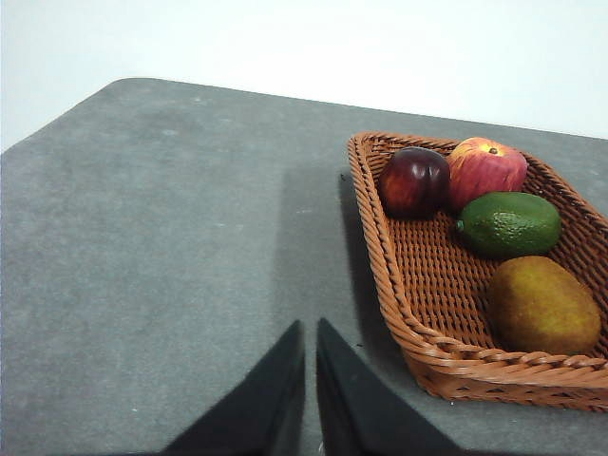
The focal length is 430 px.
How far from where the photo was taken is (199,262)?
1.055ft

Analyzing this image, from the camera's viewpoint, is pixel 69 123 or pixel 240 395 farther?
pixel 69 123

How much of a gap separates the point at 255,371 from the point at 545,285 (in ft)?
0.750

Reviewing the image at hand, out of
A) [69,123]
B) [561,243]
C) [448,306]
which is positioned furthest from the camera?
[69,123]

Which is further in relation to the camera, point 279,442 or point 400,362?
point 400,362

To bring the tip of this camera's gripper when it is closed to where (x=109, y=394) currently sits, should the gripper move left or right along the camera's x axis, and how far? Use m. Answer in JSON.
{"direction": "left", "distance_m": 0.105}

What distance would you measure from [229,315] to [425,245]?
17.7 cm

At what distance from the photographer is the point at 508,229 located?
33.3 centimetres

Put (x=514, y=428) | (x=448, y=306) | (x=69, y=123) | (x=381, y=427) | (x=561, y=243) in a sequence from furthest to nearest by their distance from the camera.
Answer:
(x=69, y=123) → (x=561, y=243) → (x=448, y=306) → (x=514, y=428) → (x=381, y=427)

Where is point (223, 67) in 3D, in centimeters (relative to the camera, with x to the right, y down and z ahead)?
(-13.7, -25.2, 67.8)

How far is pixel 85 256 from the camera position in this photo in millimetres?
311

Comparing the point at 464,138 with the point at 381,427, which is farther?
the point at 464,138

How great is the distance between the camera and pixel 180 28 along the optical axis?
0.645 meters

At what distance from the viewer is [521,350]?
26.0 centimetres

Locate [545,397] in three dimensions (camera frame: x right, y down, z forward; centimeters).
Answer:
(13.2, 9.5, 24.4)

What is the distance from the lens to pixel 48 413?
0.210 m

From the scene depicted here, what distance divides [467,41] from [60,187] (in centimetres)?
59.2

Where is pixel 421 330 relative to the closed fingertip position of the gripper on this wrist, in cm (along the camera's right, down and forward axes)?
(5.2, 1.9, 8.4)

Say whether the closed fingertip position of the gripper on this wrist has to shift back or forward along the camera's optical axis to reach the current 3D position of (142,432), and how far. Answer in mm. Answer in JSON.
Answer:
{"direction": "forward", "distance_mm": 85}

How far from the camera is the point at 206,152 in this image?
0.486 metres

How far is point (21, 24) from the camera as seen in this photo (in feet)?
2.074

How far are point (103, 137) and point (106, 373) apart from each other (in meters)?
0.329

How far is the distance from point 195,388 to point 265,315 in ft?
0.221

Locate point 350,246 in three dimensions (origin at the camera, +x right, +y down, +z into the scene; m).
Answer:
(0.033, 0.015, 0.364)

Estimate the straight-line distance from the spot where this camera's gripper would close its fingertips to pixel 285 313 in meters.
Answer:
0.169

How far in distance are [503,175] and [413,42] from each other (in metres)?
0.377

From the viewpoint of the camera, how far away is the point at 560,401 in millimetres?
247
